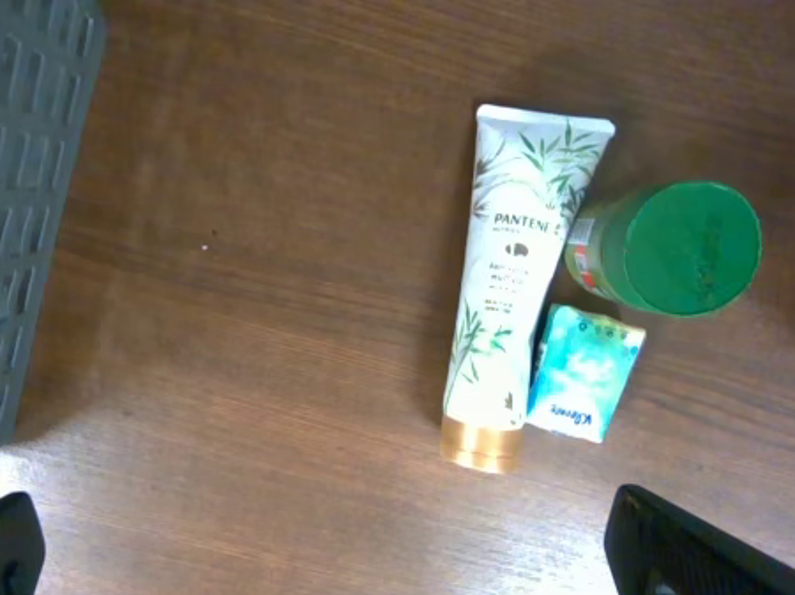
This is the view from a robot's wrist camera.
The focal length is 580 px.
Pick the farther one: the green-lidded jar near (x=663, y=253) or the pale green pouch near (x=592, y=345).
pale green pouch

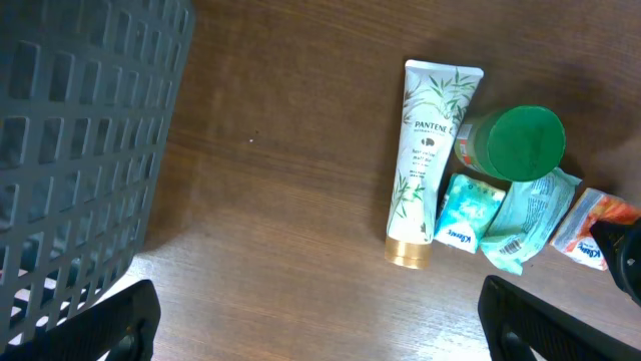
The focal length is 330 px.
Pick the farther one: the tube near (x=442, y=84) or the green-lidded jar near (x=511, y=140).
tube

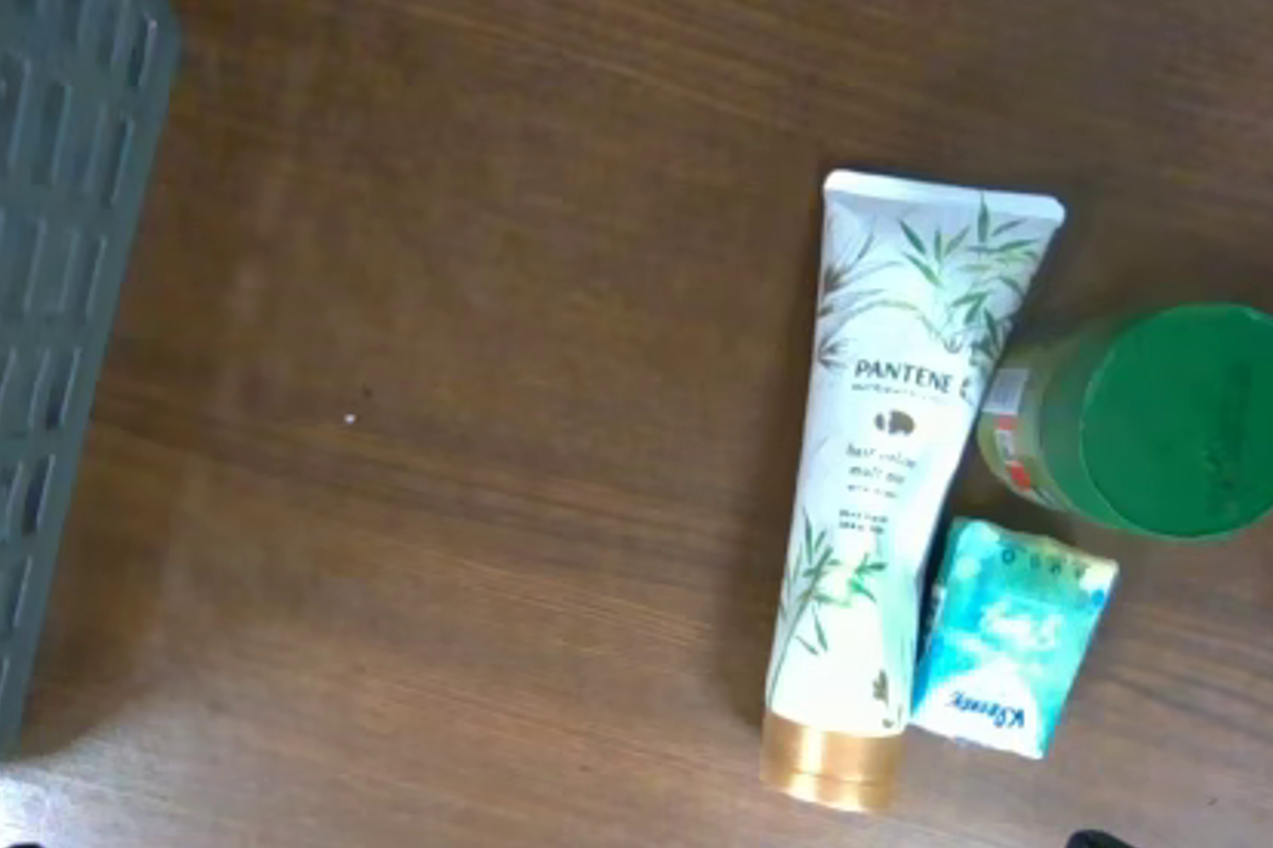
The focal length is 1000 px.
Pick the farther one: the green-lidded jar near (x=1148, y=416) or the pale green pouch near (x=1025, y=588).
pale green pouch

